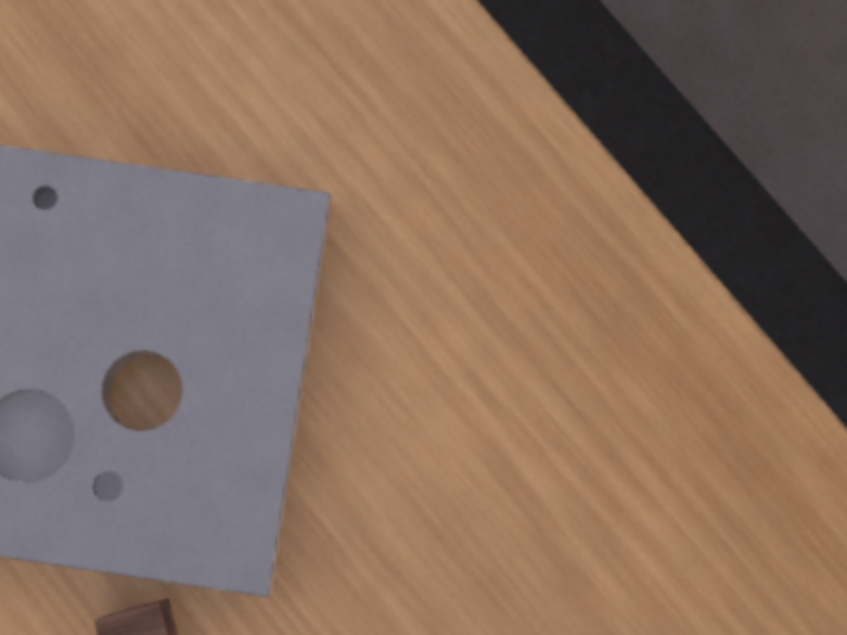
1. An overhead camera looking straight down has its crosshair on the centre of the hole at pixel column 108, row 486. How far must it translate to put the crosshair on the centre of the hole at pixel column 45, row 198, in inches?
4.0
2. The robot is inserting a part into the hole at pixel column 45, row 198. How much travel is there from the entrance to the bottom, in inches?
0.3
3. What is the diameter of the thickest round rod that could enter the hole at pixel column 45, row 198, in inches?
0.3
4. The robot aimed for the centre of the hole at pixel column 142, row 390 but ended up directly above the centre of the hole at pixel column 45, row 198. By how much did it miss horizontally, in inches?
3.0
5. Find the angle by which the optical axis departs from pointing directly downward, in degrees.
9
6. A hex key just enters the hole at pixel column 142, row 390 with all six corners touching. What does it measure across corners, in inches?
1.1
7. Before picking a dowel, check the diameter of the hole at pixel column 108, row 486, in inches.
0.4
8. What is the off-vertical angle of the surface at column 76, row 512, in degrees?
90
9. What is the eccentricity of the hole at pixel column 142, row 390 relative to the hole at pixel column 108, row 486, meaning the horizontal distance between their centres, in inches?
1.3
